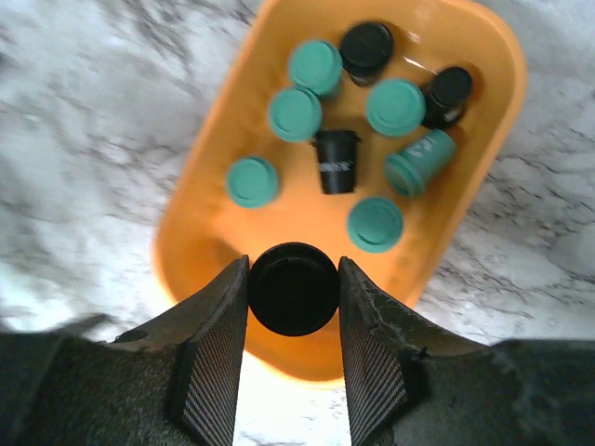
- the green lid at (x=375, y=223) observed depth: 23.2 centimetres
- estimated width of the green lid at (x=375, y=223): 3.4 centimetres
